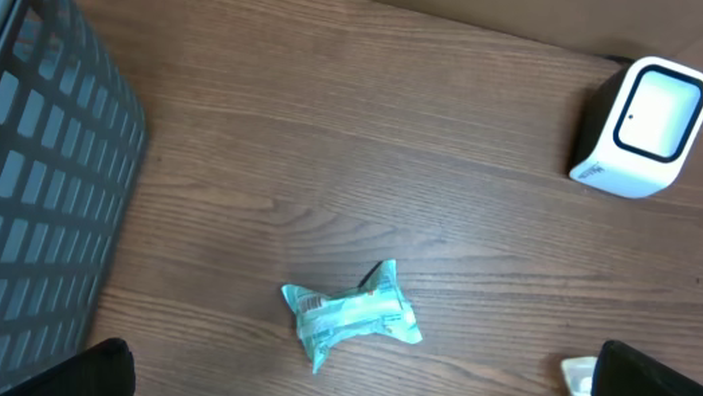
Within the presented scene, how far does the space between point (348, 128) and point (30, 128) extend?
29.2 cm

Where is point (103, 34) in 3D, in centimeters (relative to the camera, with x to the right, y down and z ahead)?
(-27.2, -18.0, 48.4)

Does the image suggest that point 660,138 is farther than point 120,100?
Yes

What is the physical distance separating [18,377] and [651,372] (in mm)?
389

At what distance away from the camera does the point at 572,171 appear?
1.551 ft

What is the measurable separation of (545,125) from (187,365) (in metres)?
0.46

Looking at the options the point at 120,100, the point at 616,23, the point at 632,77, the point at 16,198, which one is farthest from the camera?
the point at 616,23

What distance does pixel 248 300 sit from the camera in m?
0.44

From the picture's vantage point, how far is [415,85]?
1.623 ft

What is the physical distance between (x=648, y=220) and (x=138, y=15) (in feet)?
2.02

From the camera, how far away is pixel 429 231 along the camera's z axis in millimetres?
466

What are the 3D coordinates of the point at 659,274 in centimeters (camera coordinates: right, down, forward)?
(34.2, 8.5, 47.2)

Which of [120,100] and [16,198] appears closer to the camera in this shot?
[16,198]

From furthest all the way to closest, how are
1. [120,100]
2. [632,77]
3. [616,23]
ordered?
1. [616,23]
2. [632,77]
3. [120,100]

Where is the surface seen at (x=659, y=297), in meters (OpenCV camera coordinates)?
(0.339, 0.109, 0.468)

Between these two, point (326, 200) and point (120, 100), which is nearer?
point (120, 100)

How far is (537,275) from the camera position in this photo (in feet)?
1.52

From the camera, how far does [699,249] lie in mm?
481

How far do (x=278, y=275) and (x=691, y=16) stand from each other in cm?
48.9

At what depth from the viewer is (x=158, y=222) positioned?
0.45 metres

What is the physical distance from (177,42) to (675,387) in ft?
1.73

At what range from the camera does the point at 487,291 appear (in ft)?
1.50

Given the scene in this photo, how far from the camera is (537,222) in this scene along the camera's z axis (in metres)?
0.47
